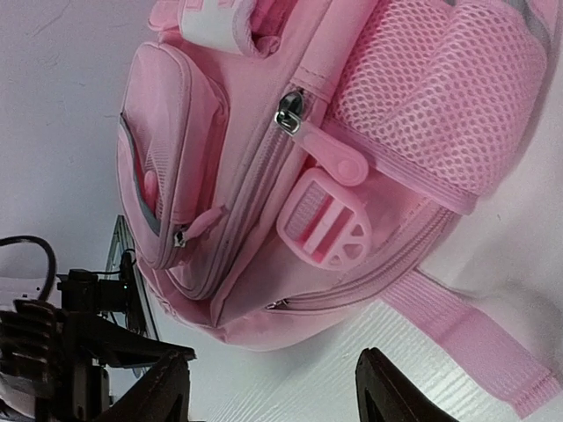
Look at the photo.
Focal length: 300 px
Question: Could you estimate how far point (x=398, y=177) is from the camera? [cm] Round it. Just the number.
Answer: 11

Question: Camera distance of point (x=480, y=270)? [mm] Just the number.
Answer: 126

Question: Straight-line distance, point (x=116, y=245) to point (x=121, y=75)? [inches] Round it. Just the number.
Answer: 15

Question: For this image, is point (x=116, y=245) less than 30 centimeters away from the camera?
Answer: No

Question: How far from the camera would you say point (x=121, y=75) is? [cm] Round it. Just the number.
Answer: 46

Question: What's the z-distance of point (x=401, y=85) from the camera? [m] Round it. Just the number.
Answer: 0.10

